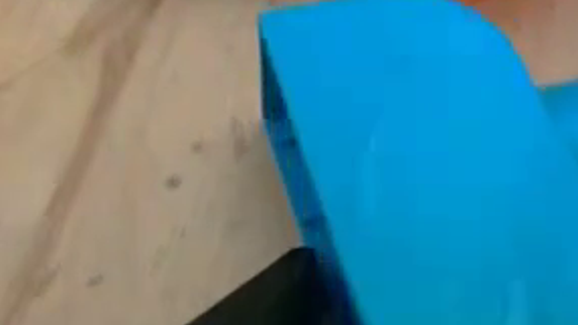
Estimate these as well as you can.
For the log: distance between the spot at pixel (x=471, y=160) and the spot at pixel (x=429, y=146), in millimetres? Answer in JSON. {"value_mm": 6}
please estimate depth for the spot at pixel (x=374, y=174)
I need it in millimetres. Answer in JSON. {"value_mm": 79}
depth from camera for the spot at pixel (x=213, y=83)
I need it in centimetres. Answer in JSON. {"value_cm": 13.2}
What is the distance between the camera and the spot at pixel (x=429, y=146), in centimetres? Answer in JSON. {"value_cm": 8.1}
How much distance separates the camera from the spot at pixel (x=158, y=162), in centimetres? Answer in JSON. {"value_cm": 12.5}
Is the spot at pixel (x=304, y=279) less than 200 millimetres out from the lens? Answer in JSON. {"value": true}
